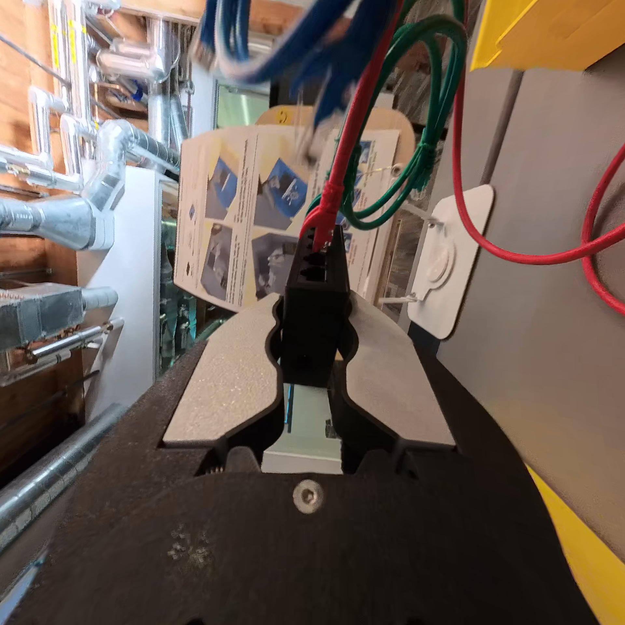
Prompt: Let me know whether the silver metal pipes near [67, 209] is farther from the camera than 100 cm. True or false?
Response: true

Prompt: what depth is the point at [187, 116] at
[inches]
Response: About 136.2 in from the camera.

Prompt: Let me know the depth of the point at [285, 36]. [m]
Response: It's roughly 0.068 m from the lens.

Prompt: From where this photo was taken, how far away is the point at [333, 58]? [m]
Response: It's 0.063 m away.

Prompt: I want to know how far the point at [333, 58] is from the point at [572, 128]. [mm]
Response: The distance is about 333 mm.

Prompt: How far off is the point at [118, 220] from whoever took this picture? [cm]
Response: 253.4 cm, roughly.

